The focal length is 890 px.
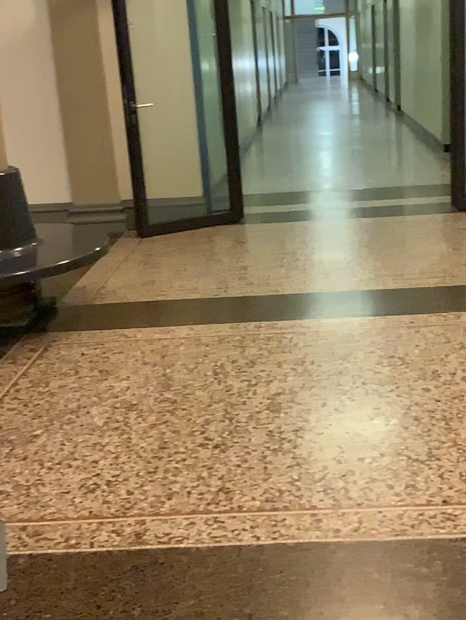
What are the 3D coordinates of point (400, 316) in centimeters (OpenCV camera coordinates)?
(88, 4, 459)

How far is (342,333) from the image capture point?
445cm

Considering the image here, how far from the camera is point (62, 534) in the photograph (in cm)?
286

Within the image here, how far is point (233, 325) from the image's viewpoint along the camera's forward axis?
15.4 ft

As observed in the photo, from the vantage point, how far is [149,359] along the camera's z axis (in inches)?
170

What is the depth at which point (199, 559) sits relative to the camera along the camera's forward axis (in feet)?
8.67

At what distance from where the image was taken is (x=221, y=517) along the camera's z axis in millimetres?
2870

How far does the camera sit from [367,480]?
302cm

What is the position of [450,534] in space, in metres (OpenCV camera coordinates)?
(0.65, 0.67, 2.65)

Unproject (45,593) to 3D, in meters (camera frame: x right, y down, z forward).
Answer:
(-0.52, 0.79, 2.55)

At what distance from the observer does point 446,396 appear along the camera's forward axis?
3.62 metres

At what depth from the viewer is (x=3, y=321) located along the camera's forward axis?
4.90 metres
